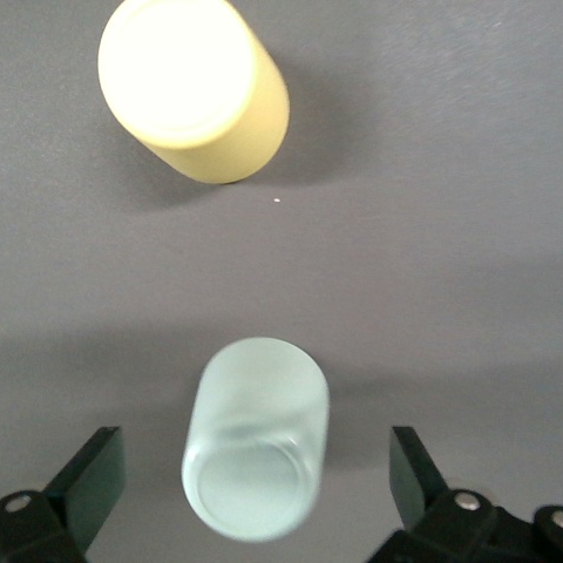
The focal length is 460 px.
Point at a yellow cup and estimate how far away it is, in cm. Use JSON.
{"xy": [189, 81], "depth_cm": 15.6}
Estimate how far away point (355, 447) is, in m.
0.270
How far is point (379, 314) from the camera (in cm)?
25.6
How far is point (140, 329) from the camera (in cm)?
25.9
